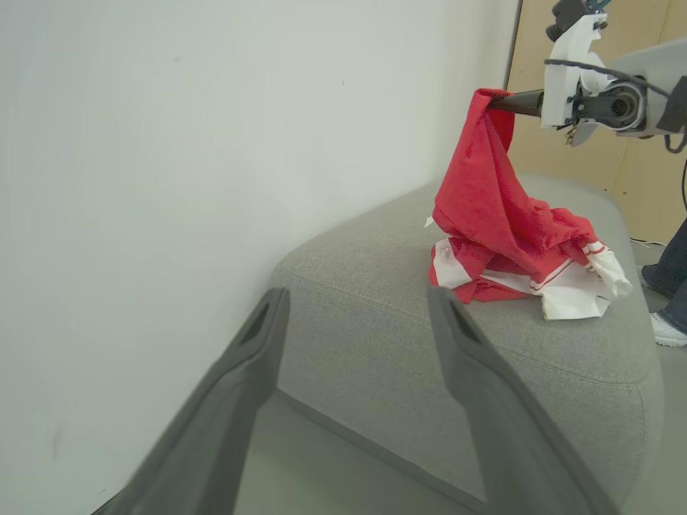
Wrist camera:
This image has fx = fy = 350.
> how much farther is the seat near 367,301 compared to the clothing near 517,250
About 0.096 m.
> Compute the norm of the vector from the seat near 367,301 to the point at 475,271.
About 0.141 m.
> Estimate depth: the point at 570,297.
About 0.382 m.
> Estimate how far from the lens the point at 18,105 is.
About 0.298 m.
